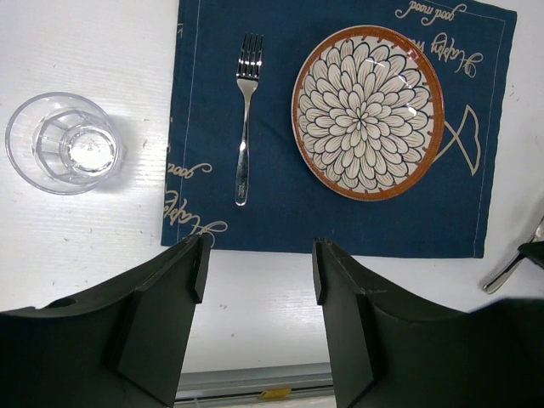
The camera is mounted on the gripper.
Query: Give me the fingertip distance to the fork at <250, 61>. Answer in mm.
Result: 303 mm.
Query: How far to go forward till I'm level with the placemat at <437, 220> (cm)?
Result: 20.9 cm.
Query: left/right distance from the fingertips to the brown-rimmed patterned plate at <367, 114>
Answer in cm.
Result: 12.6 cm to the right.
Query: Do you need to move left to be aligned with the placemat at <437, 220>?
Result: No.
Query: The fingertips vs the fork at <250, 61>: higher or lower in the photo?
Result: Lower.
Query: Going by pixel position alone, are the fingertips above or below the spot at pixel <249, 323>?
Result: Above.
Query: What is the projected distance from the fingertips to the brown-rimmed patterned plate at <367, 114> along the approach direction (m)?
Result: 0.283 m.
